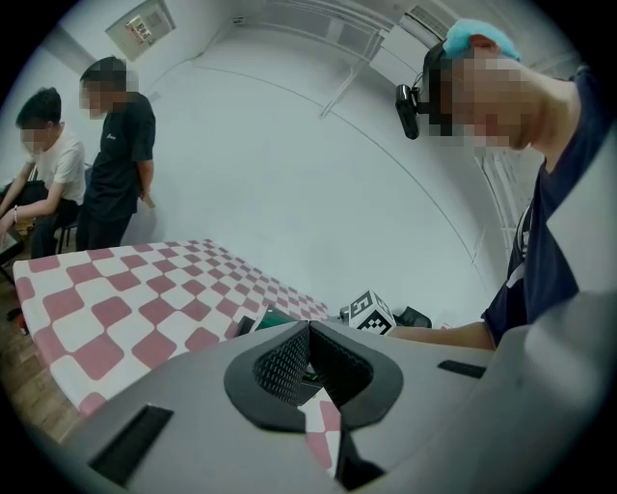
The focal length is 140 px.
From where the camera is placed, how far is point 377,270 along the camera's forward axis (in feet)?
3.680

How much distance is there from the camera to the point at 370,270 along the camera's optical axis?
1.112 metres

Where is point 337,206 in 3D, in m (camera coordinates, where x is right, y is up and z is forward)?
(0.218, 0.296, 1.025)

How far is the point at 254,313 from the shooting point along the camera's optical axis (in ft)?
1.640

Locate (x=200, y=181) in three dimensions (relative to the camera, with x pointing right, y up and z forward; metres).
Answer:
(-0.788, 0.481, 0.867)

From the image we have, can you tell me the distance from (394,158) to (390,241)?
743 millimetres

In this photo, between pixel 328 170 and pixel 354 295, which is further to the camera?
pixel 354 295

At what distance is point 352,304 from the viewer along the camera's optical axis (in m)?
0.288

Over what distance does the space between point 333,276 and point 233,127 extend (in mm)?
1382

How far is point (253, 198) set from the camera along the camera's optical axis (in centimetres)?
93.8

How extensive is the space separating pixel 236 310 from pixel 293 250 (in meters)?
0.609

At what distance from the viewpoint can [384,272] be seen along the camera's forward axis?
3.722ft

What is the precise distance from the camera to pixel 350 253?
1.072 meters

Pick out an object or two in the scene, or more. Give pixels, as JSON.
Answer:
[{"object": "packet", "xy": [272, 316]}]

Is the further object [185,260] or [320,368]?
[185,260]

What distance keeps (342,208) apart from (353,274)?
0.508 metres

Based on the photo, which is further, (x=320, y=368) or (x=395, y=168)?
(x=395, y=168)

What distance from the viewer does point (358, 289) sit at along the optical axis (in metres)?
1.113
